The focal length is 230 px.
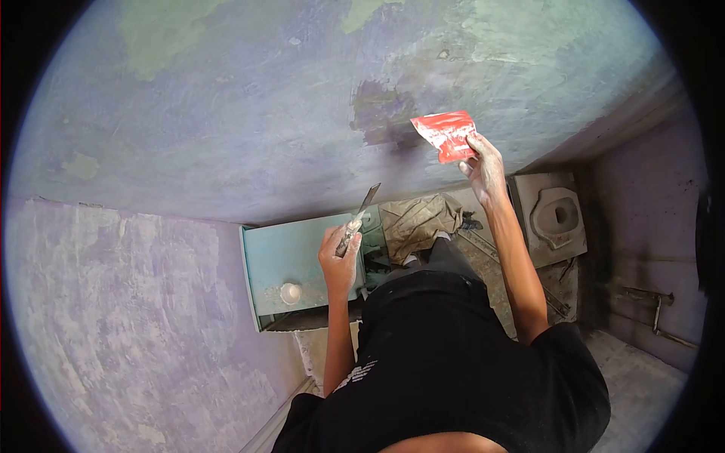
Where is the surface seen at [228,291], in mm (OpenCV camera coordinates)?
(-678, 278, 1037)

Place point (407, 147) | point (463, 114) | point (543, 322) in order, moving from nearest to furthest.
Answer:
point (543, 322) → point (463, 114) → point (407, 147)

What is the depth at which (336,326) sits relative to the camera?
1.382 feet

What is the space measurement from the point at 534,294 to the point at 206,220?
4.122ft

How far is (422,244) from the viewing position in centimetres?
142.6

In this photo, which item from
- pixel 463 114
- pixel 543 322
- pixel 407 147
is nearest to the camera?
pixel 543 322

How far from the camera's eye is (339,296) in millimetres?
426

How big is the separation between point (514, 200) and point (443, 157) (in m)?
1.285

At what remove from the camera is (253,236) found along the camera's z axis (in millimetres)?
1097

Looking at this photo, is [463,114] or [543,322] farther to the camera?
[463,114]

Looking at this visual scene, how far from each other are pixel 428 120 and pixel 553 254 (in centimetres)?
135.9

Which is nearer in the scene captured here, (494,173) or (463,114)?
(494,173)

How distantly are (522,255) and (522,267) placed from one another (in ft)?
0.070

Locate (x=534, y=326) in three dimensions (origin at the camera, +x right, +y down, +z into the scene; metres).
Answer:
(0.290, 0.148, 0.285)

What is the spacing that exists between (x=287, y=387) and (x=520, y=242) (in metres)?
1.547

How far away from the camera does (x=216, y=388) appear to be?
2.386 ft

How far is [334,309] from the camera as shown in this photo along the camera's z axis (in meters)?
0.425

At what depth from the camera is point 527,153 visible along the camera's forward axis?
79.1 centimetres

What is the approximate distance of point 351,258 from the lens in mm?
423

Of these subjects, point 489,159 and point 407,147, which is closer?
point 489,159

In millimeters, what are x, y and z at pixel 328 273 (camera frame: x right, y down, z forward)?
(-60, 66, 427)

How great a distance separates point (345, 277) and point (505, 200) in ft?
1.016

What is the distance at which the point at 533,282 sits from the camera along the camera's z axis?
12.53 inches
